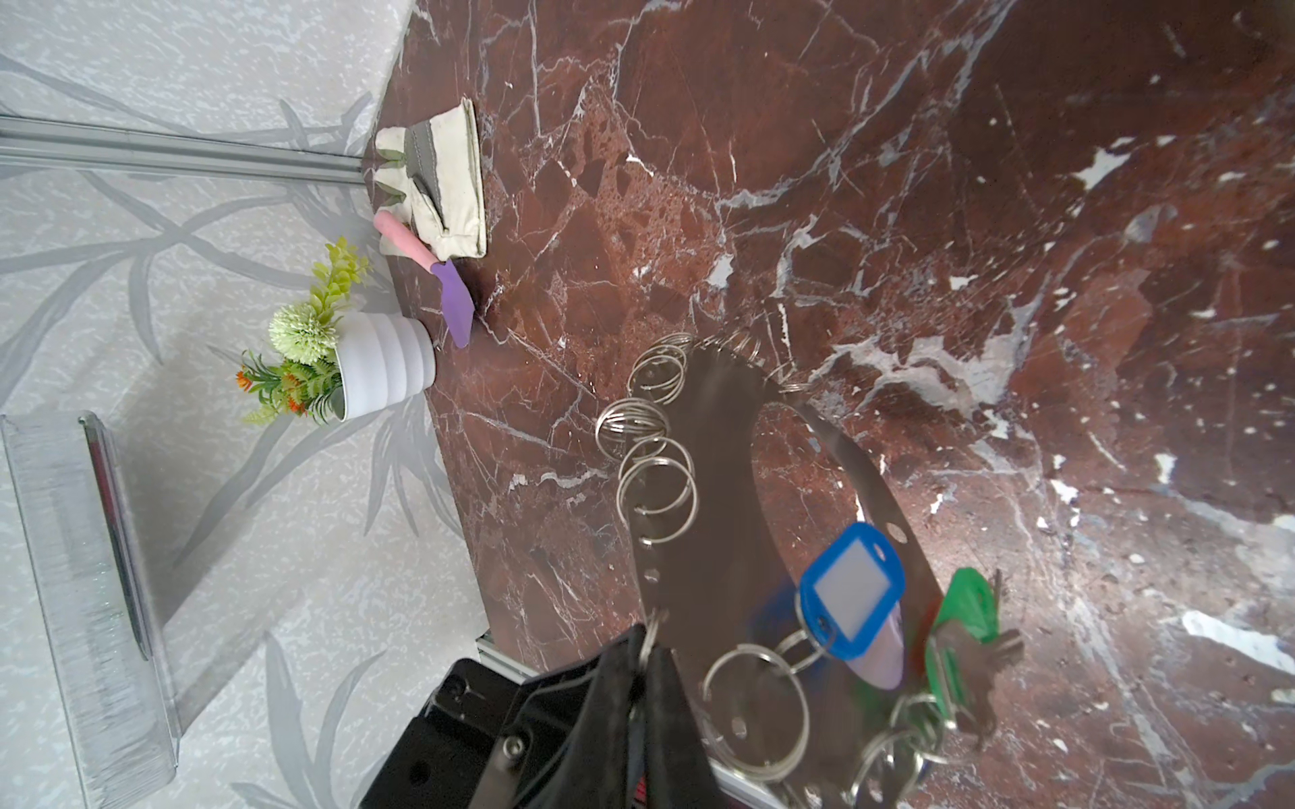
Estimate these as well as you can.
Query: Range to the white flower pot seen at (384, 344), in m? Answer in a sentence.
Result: The z-distance from the camera to the white flower pot seen at (384, 344) is 0.563 meters.
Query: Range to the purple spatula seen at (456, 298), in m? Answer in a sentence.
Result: The z-distance from the camera to the purple spatula seen at (456, 298) is 0.498 meters.
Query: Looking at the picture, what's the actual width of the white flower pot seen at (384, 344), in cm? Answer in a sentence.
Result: The white flower pot seen at (384, 344) has a width of 11.2 centimeters.
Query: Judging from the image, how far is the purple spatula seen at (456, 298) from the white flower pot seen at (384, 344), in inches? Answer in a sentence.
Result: The purple spatula seen at (456, 298) and the white flower pot seen at (384, 344) are 5.3 inches apart.
